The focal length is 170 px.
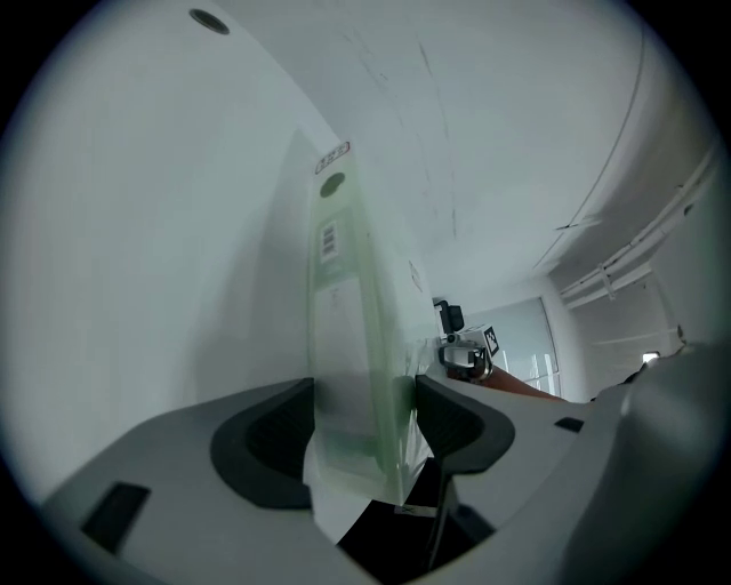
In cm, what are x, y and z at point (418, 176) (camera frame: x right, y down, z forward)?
(21.4, -46.8, 60.1)

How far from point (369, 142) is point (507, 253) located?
55.62 inches

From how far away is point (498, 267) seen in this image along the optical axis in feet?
4.747

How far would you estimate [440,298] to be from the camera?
6.981 ft

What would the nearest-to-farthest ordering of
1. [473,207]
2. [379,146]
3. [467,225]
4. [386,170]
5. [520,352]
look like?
[379,146] < [386,170] < [473,207] < [467,225] < [520,352]

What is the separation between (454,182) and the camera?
62.3cm

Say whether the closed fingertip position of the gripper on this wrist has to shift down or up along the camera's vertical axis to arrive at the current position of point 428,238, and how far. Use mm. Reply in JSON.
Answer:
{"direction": "up", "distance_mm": 385}

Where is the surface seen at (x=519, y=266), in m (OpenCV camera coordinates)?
(1.623, -0.272, 1.457)

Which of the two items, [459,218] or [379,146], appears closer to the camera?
[379,146]

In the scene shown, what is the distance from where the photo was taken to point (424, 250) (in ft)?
3.653

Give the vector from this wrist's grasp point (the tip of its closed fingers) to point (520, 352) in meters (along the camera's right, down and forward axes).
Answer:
(1.966, 0.713, 1.585)

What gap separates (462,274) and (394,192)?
47.11 inches

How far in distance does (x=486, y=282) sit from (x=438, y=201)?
1522 millimetres

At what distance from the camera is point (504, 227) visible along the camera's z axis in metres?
0.906

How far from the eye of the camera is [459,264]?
4.376 feet

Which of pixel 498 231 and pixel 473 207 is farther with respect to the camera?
pixel 498 231

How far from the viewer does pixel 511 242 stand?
106.2cm

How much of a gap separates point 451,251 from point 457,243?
0.097 metres

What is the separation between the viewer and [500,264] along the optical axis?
1381mm

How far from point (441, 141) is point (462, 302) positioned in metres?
2.156

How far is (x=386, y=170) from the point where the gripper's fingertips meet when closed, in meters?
0.699

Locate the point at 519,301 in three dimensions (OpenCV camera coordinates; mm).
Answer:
(2036, 113, 1839)

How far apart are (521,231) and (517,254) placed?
1.307ft

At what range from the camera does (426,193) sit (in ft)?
2.244

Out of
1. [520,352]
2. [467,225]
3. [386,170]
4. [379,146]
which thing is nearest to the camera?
[379,146]
